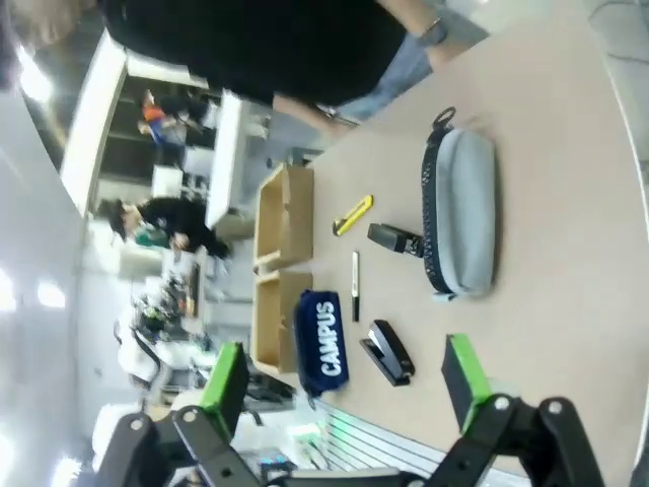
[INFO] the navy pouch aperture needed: 9.7 centimeters
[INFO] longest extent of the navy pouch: 20.4 centimeters
